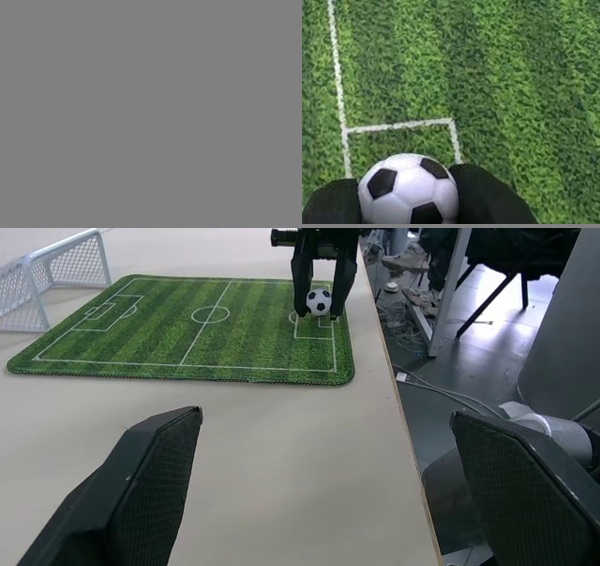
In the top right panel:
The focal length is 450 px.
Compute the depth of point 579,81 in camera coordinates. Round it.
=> Roughly 14cm.
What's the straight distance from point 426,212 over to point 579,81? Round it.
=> Looks like 8cm.
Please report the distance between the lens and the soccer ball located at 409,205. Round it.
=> I'd say 8cm.
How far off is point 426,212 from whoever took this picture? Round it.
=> The camera is 9cm from point 426,212.
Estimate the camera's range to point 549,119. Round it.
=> Looks like 13cm.
